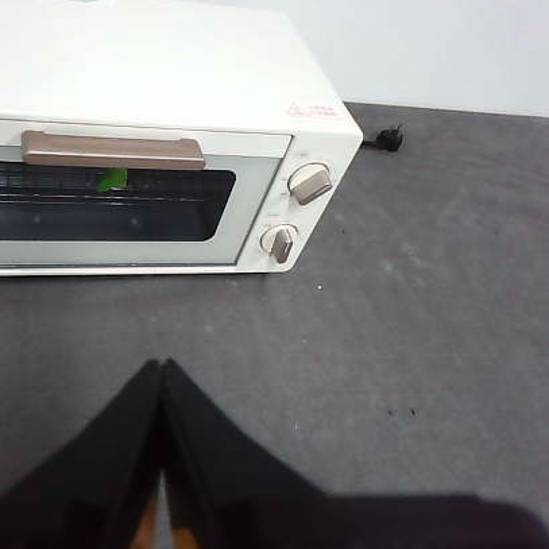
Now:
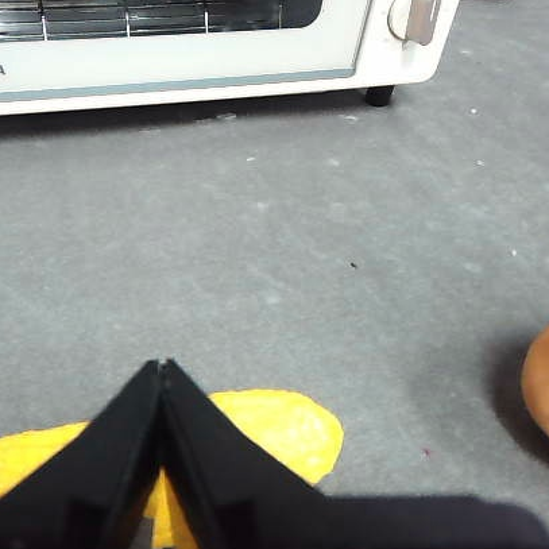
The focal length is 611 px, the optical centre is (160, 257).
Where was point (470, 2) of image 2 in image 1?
[365, 153]
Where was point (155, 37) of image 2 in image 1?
[100, 241]
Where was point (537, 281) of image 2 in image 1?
[302, 450]
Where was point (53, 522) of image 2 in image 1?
on the gripper
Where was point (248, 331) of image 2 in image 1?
hidden
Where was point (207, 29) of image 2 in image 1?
[136, 236]
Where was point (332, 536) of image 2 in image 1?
on the gripper
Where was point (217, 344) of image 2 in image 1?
hidden
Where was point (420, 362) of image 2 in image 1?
hidden
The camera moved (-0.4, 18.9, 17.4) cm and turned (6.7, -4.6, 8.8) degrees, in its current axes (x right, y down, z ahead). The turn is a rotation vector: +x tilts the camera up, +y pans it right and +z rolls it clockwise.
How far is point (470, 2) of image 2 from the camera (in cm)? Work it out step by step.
Match in image 1: (365, 153)
Lens distortion: small
Without the rotation = (365, 153) rotated by (-6.7, 4.6, -8.8) degrees = (404, 189)
Parallax in y = 189 - 2 = 187 px
Pixels from centre = 189 - 257 = -68 px
Depth = (focal length × move down - pixels from centre × move ahead) / parallax = (611 × 18.9 - (-68) × 17.4) / 187 = (11547.9 - (-1183.2)) / 187 = 12731.1 / 187 = 68.1 cm
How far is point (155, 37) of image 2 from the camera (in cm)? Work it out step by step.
Match in image 1: (100, 241)
Lens distortion: small
Without the rotation = (100, 241) rotated by (-6.7, 4.6, -8.8) degrees = (153, 318)
Parallax in y = 318 - 37 = 281 px
Pixels from centre = 318 - 257 = 61 px
Depth = (focal length × move down - pixels from centre × move ahead) / parallax = (611 × 18.9 - 61 × 17.4) / 281 = (11547.9 - 1061.4) / 281 = 10486.5 / 281 = 37.3 cm
